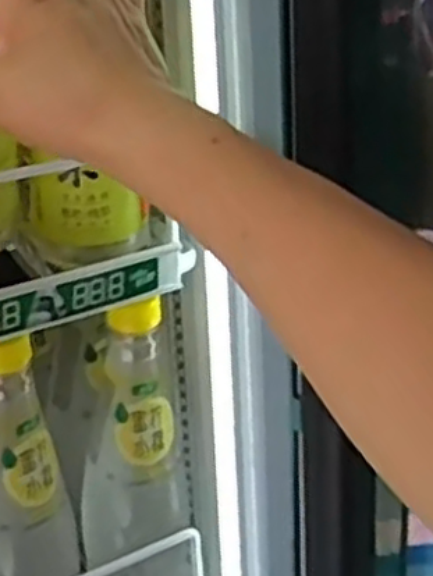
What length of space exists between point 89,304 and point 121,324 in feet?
0.149

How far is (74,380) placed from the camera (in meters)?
0.588

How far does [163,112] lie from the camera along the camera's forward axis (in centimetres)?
33.8

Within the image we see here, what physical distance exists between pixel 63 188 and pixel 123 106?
4.87 inches

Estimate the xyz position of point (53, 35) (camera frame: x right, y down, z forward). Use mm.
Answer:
(-66, -103, 347)

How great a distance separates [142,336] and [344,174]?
0.581 feet

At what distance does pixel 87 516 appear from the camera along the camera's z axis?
582 mm

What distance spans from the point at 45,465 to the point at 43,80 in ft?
0.808

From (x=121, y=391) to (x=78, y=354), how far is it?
0.222 ft

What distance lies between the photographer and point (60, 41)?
1.138 feet

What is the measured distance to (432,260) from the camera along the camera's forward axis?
1.019 feet

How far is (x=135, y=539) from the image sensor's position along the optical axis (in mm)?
577

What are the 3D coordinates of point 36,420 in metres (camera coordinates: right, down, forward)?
(-0.101, 0.074, 0.497)

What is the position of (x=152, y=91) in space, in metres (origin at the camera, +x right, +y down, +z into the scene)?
(-0.025, -0.079, 0.346)

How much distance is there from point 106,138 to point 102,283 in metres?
0.140

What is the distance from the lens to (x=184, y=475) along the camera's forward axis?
24.54 inches

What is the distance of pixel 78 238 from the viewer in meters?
0.474

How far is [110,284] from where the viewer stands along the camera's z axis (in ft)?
1.542
